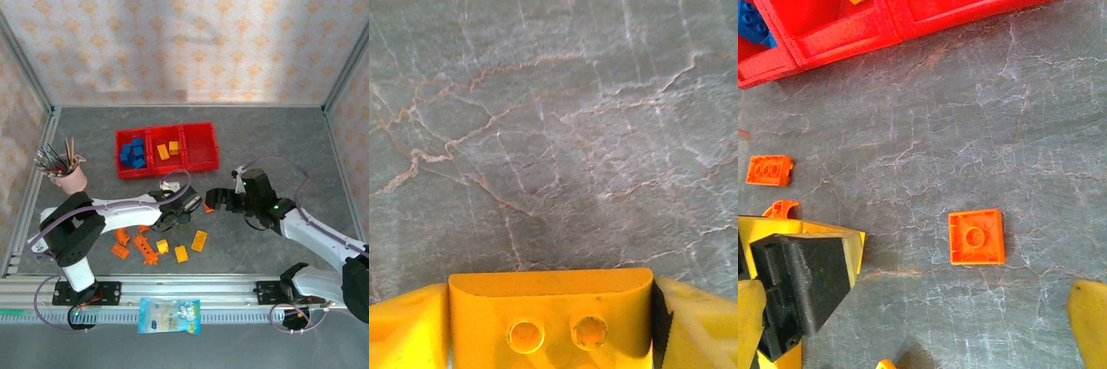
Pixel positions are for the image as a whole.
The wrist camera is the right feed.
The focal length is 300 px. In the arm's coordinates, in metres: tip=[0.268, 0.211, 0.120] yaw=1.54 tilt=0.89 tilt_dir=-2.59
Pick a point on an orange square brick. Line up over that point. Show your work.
Orange square brick: pixel (976, 237)
Spot straight below the gripper: (1015, 277)
Gap right in the picture: about -0.020 m
Gap up in the picture: about 0.023 m
Picture right, in the arm's axes = (cos(yaw), sin(yaw)) = (cos(1.54), sin(1.54)) = (0.031, 1.000)
Picture up, in the arm's axes = (-sin(yaw), cos(yaw)) = (-1.000, 0.031)
Move = gap right * picture right + gap up * picture up = -0.020 * (0.031, 1.000) + 0.023 * (-1.000, 0.031) = (-0.024, -0.019) m
Goal = tip + move = (0.268, 0.211) + (-0.024, -0.019) = (0.244, 0.192) m
Length of the move = sqrt((-0.024)^2 + (-0.019)^2) = 0.031 m
Lined up before the move (within 0.02 m)? 0.031 >= 0.02, so no
